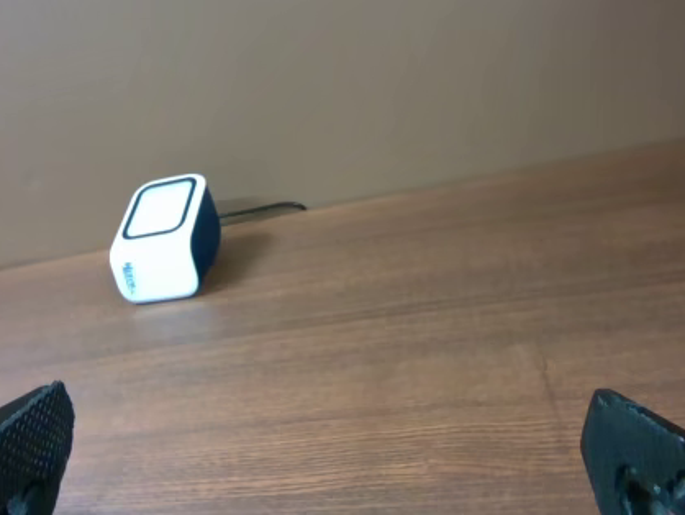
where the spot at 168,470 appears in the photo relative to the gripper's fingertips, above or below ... below
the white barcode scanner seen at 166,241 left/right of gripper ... left
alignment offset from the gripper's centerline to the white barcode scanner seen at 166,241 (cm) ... 16 to the left, 16 down
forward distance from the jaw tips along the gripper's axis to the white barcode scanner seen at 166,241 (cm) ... 38
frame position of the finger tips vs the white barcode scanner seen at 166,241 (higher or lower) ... lower
